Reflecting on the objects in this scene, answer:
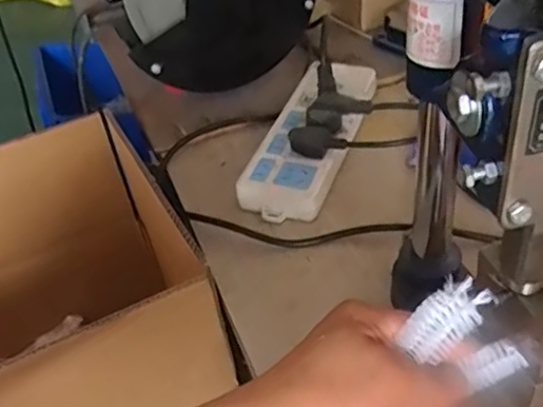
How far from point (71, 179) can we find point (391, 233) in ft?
1.32

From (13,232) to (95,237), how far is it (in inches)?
3.77

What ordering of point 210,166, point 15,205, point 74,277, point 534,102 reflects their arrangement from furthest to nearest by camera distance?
1. point 74,277
2. point 15,205
3. point 210,166
4. point 534,102

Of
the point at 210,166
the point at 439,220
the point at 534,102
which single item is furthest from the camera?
the point at 210,166

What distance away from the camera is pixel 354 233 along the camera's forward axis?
0.54 m

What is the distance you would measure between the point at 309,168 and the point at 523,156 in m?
0.35

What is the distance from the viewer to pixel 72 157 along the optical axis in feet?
2.37

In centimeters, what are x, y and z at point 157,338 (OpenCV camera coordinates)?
(-8.8, 10.5, 48.5)

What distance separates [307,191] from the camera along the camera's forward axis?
0.56 meters

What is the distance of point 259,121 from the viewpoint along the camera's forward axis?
713 millimetres

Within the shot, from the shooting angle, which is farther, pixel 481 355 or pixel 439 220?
pixel 439 220

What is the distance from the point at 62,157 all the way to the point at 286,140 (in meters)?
0.27

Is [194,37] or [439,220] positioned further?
[194,37]

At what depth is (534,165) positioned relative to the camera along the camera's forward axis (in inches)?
9.68

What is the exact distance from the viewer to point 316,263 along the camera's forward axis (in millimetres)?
532

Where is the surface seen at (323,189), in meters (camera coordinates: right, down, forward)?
(0.049, -0.013, 0.582)

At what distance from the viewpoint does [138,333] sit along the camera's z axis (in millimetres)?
476

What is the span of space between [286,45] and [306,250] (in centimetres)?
30.8

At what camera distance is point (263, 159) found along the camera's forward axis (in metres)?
0.59

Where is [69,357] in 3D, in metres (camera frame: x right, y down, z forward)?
(-0.147, 0.113, 0.461)

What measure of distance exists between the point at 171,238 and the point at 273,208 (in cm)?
30.9

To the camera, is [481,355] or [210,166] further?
[210,166]

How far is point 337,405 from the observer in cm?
27.9
